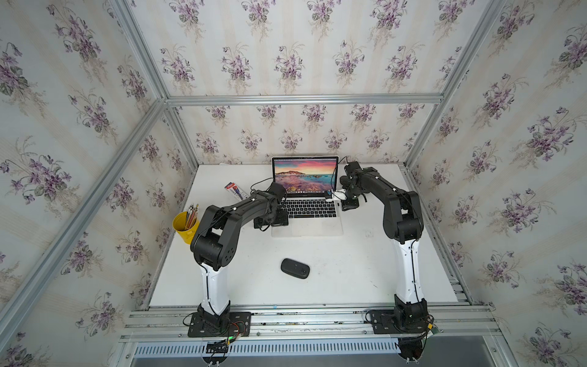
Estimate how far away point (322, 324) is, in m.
0.759
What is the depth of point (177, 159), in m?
1.098
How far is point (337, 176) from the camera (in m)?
1.034
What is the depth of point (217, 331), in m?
0.670
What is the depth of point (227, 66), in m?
0.888
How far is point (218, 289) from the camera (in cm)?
58.0
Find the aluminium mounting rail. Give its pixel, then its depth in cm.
(139, 326), 75.3 cm
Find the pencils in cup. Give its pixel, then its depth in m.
(192, 214), 0.840 m
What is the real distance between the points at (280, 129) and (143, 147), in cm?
58.8
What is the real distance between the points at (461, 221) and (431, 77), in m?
0.608
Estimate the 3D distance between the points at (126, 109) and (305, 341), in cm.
98.1
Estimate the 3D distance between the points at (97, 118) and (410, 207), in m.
0.942
